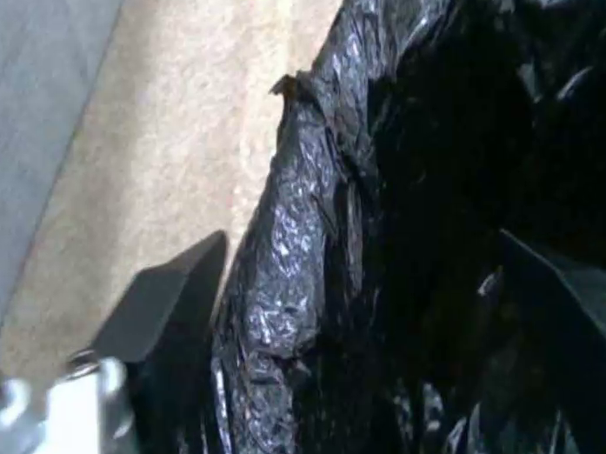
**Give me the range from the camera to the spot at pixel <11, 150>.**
roughly 35.1cm

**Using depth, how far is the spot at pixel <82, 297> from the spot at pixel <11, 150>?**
roughly 10.1cm

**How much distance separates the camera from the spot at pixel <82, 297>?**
roughly 36.7cm

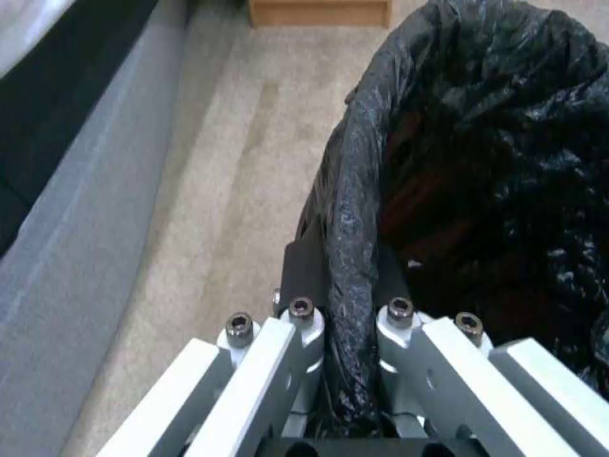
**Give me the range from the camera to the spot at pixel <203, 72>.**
roughly 82.3cm

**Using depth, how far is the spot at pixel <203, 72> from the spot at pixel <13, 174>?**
roughly 54.1cm

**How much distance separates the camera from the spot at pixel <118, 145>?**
roughly 50.2cm

